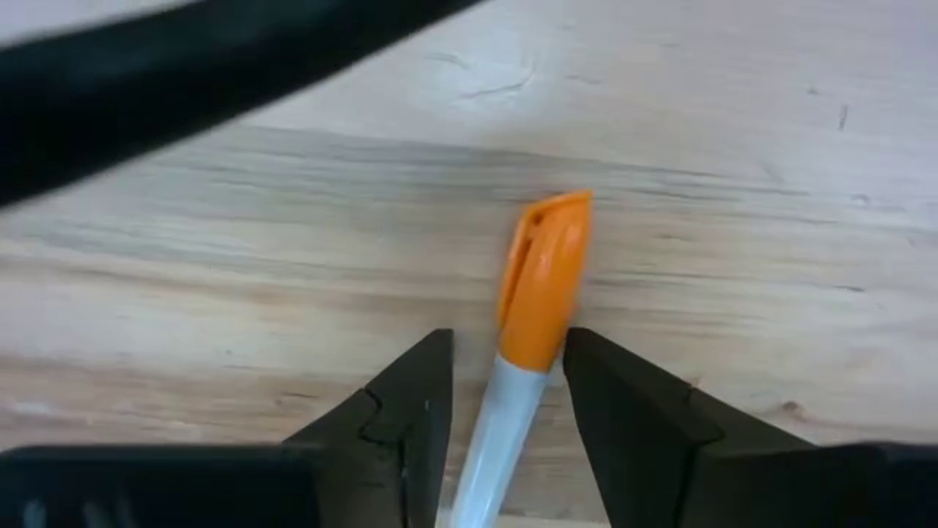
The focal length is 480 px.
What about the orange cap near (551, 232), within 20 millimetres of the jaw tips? no
